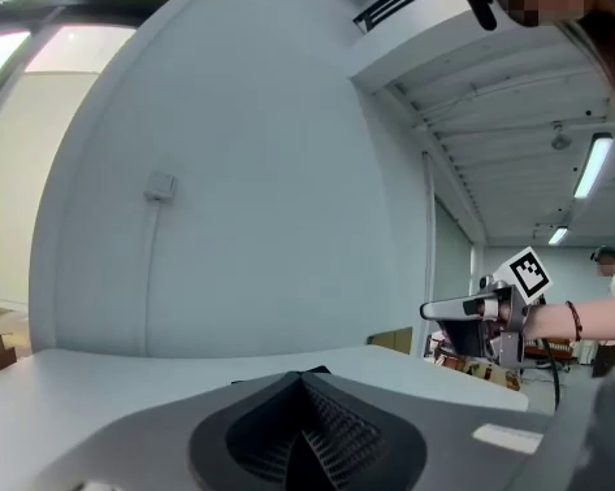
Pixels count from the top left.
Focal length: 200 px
How far off is the surface at (258, 273) from the surface at (193, 299)?
A) 45.5 cm B) 24.1 cm
Answer: B)
Distance from the surface at (369, 370) to the surface at (128, 294)?
A) 75.2 cm B) 26.4 cm C) 44.6 cm D) 15.7 cm
Answer: A)
Let me know the depth of the surface at (128, 294).
A) 42.8 cm B) 66.8 cm
Answer: A)
camera to the surface at (187, 266) distance pls
A) 86.8 cm B) 54.7 cm C) 34.5 cm D) 137.8 cm
Answer: B)
Between the surface at (367, 365) and the surface at (187, 266), what's the distance?
A) 42.2 cm B) 27.5 cm C) 64.7 cm
Answer: C)
When you look at this picture and think about how far things are from the camera, which would you say is nearer, the surface at (193, 299) or the surface at (213, 172)?
A) the surface at (193, 299) B) the surface at (213, 172)
Answer: A)
Which one is less deep in the scene, the surface at (367, 365) or the surface at (258, 273)?
A) the surface at (258, 273) B) the surface at (367, 365)
Answer: B)
From the camera's point of view, is the surface at (369, 370) more than 25 cm away?
A) No B) Yes
Answer: B)
